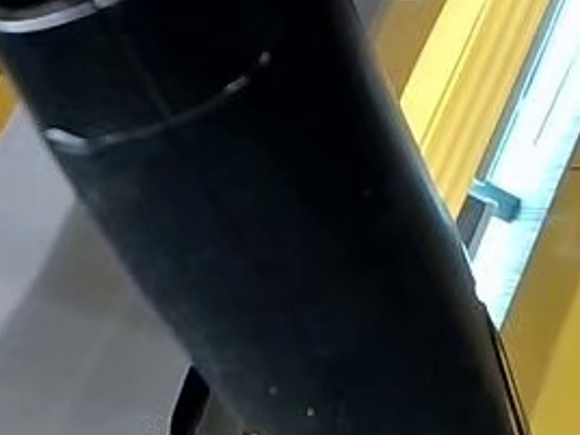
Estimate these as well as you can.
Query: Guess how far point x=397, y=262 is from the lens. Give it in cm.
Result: 6.6
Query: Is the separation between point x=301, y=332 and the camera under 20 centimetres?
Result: yes
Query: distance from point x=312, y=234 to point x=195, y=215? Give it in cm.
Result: 1.1
